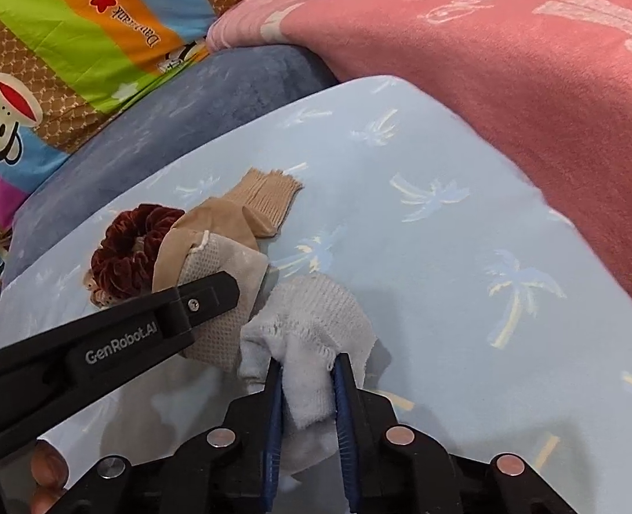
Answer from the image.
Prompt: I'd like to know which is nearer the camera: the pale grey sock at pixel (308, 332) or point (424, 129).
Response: The pale grey sock at pixel (308, 332)

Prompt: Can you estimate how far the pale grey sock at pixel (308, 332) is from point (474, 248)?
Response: Roughly 111 millimetres

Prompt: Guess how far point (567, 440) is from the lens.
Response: Roughly 100 millimetres

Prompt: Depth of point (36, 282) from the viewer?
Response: Roughly 365 millimetres

